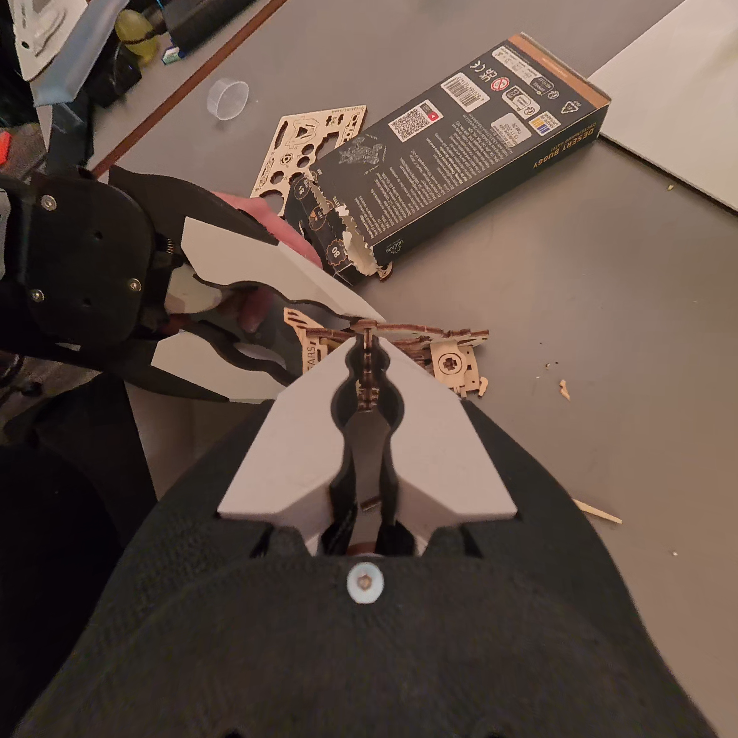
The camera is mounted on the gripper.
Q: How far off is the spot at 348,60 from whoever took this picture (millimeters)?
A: 292 millimeters
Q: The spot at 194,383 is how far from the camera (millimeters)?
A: 156 millimeters
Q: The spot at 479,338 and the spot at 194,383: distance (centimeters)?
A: 15 centimeters
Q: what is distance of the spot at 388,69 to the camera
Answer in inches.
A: 11 inches
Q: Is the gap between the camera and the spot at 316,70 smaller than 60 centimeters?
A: yes
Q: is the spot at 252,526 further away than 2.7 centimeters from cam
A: yes
